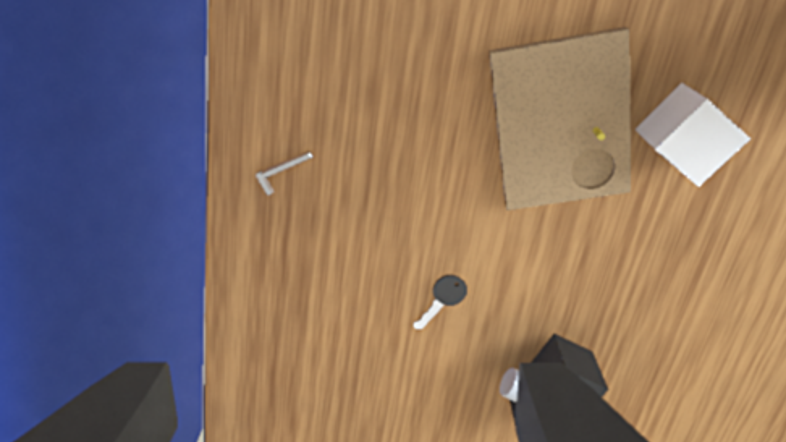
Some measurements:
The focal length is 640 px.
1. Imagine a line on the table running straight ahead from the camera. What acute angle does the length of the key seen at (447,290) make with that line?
about 25°
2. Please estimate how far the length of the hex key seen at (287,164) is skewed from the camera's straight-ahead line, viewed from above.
about 63°
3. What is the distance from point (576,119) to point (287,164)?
about 0.207 m
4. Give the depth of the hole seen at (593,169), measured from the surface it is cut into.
about 0.005 m
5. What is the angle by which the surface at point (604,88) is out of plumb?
about 90°
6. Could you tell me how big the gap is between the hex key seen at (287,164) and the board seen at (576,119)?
about 0.134 m
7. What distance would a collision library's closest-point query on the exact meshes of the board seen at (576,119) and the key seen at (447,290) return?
about 0.070 m
